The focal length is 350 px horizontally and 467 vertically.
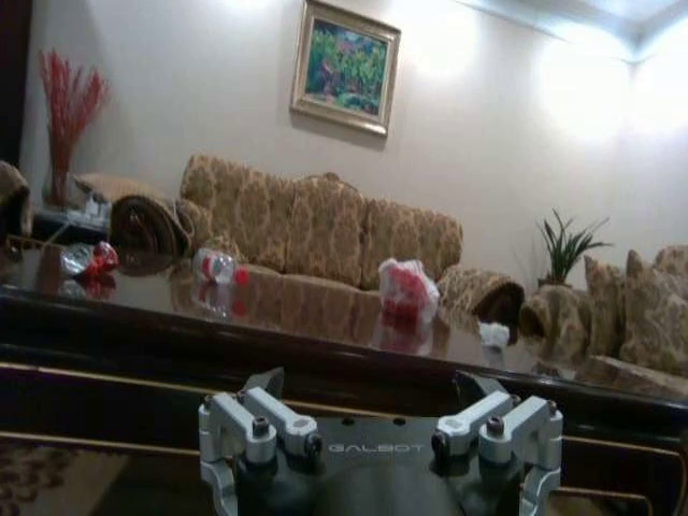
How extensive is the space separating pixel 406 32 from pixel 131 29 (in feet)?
6.891

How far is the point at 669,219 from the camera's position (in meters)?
2.703

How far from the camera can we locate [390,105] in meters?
2.842

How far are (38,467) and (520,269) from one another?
3.258 metres

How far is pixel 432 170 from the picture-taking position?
116.49 inches

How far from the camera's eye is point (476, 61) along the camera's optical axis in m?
2.980

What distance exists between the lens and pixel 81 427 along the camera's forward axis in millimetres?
638

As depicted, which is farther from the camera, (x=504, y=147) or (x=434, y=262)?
(x=504, y=147)

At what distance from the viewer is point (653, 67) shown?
10.038ft

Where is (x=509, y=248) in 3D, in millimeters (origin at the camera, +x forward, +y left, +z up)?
(3104, -1435, 90)

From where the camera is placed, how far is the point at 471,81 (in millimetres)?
2980

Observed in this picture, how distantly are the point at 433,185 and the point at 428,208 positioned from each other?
149 millimetres

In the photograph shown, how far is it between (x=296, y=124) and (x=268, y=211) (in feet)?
2.153

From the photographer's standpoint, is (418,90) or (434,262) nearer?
(434,262)

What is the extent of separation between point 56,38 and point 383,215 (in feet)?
8.252

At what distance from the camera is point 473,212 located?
9.960ft

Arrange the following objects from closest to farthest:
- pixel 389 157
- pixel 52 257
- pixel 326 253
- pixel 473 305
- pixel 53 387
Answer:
pixel 53 387 → pixel 52 257 → pixel 473 305 → pixel 326 253 → pixel 389 157

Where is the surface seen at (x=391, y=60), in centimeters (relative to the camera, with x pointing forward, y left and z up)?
(282.8, -35.6, 122.5)

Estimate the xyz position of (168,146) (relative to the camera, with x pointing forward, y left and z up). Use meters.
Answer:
(2.617, 1.352, 0.652)

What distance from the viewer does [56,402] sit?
62.8 cm

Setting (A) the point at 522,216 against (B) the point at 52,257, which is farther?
(A) the point at 522,216

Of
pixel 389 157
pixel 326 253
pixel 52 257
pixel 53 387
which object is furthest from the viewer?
pixel 389 157

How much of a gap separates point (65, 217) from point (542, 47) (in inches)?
143.96
